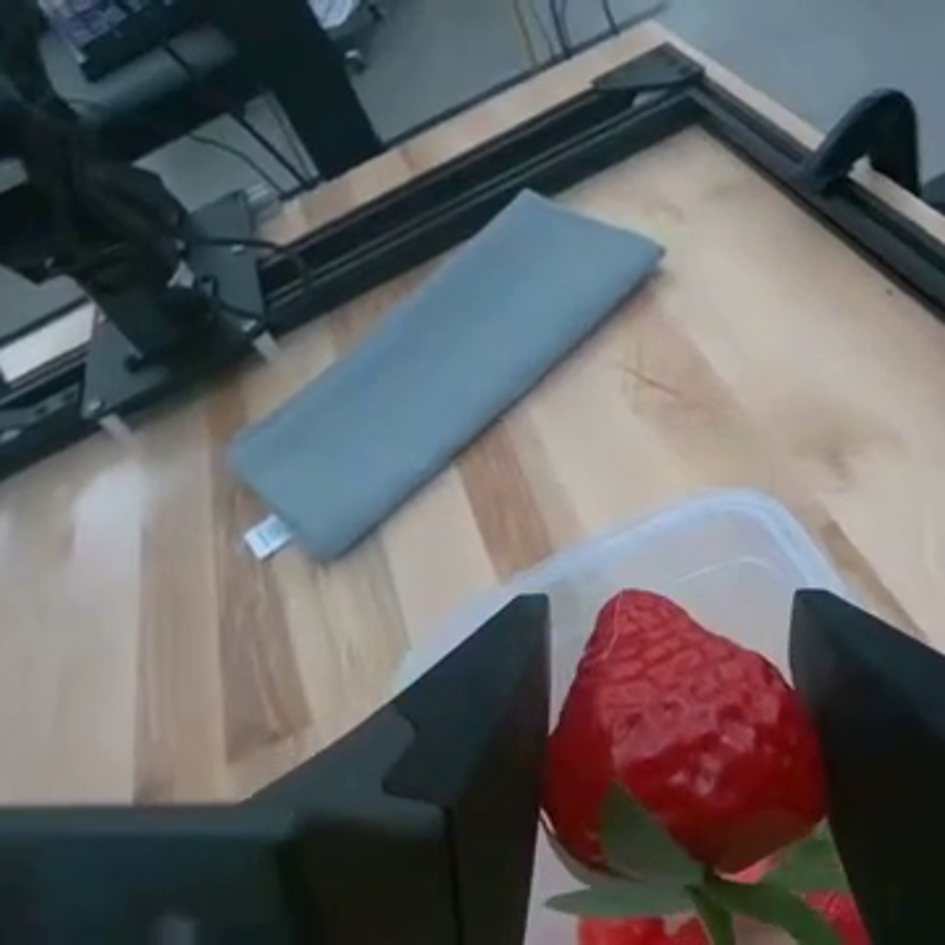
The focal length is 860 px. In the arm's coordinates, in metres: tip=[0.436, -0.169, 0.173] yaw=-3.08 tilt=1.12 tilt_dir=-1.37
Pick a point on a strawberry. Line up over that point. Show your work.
Strawberry: pixel (683, 731)
Going straight down, the gripper lands at: (674, 621)
Offset right in the image ≈ 0.002 m
Offset up in the image ≈ -0.020 m
Image right, in the arm's axes = (cos(yaw), sin(yaw)) = (cos(-3.08), sin(-3.08)) = (-0.998, -0.062)
Image up, in the arm's axes = (-sin(yaw), cos(yaw)) = (0.062, -0.998)
Move = offset right · image right + offset up · image up = 0.002 · (-0.998, -0.062) + (-0.020) · (0.062, -0.998) = (-0.003, 0.020) m
New position = tip + move = (0.436, -0.169) + (-0.003, 0.020) = (0.433, -0.149) m
Distance to move = √((-0.003)² + 0.020²) = 0.02022 m
Lined up before moving (within 0.02 m)? 0.02022 ≥ 0.02, so no
